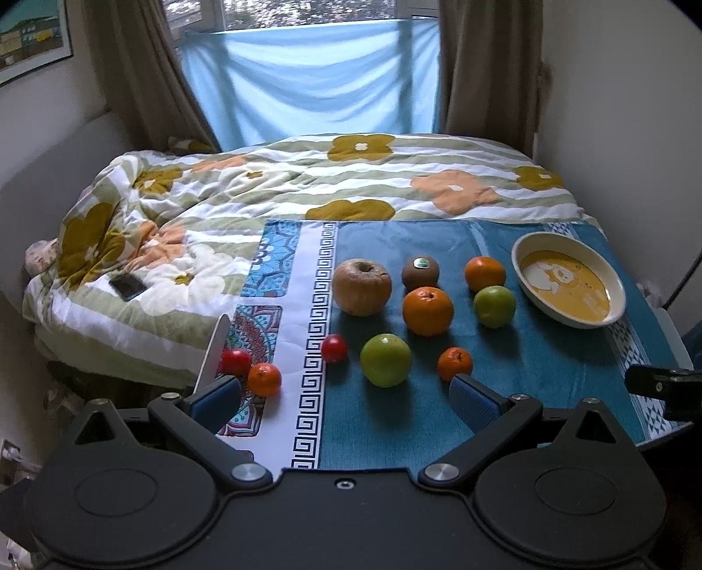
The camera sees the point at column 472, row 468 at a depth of 6 centimeters.
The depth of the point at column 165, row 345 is 68 centimeters.
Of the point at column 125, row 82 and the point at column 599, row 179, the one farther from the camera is the point at column 125, row 82.
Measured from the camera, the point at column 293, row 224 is 58 centimeters away.
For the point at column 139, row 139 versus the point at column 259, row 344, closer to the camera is the point at column 259, row 344.
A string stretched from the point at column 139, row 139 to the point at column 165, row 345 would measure 146 centimeters.
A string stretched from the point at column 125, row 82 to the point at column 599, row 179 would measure 231 centimeters.
